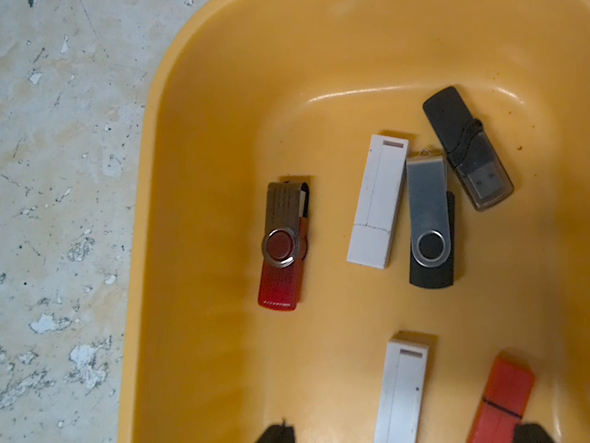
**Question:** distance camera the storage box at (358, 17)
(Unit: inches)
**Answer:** around 6.1 in

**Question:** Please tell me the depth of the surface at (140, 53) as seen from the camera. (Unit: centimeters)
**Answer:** around 24.7 cm

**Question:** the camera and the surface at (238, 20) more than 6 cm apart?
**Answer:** yes

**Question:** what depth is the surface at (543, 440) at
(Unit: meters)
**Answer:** around 0.076 m

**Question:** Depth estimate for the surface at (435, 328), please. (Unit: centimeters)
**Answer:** around 17.1 cm

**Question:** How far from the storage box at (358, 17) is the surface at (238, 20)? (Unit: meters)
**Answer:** around 0.045 m

